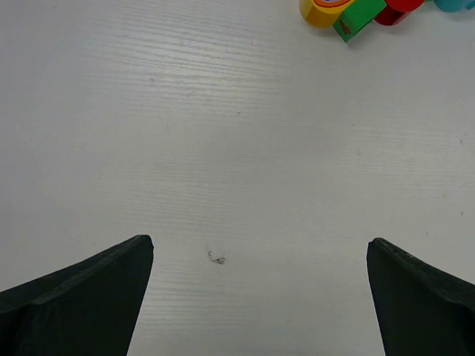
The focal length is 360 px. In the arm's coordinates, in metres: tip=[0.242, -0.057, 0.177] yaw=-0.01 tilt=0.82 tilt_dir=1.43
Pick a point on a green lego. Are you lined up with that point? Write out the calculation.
Green lego: pixel (365, 8)
Going straight down, the gripper lands at: (238, 209)
Gap right in the picture ≈ 0.098 m
Gap up in the picture ≈ 0.161 m
Picture right, in the arm's axes = (cos(yaw), sin(yaw)) = (cos(-0.01), sin(-0.01)) = (1.000, -0.010)
Picture up, in the arm's axes = (-sin(yaw), cos(yaw)) = (0.010, 1.000)
Move = gap right * picture right + gap up * picture up = 0.098 * (1.000, -0.010) + 0.161 * (0.010, 1.000) = (0.100, 0.160) m
Goal = tip + move = (0.242, -0.057) + (0.100, 0.160) = (0.342, 0.103) m
Distance to move = sqrt(0.100^2 + 0.160^2) = 0.189 m
Lined up (within 0.02 m)? 0.189 >= 0.02, so no
